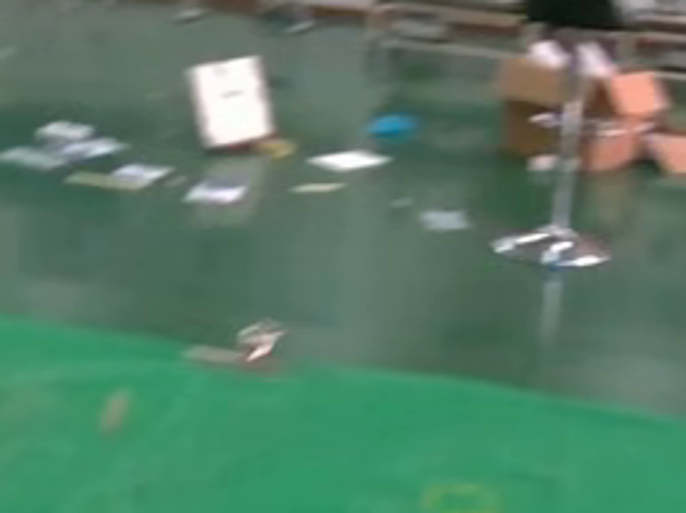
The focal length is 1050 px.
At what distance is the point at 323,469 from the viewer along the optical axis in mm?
644

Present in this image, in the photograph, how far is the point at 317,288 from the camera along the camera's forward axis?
255.0 cm

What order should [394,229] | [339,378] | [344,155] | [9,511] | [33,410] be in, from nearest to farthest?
[9,511]
[33,410]
[339,378]
[394,229]
[344,155]

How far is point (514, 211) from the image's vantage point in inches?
123.40

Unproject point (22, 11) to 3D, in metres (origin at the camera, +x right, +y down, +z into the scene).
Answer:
(-1.452, -1.123, 5.047)

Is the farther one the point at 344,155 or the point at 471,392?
the point at 344,155

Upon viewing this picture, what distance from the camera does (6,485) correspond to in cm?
61.9

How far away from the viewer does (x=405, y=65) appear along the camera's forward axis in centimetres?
457.2

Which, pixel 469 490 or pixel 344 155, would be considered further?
pixel 344 155

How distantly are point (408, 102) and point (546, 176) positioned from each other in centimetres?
85.1

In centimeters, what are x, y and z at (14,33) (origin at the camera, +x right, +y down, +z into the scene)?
(-139.0, -95.7, 471.7)

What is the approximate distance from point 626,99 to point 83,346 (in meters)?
3.110

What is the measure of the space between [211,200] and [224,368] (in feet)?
7.968

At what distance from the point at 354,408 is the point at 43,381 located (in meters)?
0.214

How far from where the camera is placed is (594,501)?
0.612m

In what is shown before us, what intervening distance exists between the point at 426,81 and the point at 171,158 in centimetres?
132.0

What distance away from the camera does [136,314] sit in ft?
7.867

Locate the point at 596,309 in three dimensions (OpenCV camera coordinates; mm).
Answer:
(615, 129, 2471)

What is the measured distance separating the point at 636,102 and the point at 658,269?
3.528 feet

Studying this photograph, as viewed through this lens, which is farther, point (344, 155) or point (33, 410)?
point (344, 155)

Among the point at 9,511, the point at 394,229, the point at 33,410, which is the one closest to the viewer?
the point at 9,511

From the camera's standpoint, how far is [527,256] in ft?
9.215

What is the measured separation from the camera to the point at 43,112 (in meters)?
3.923
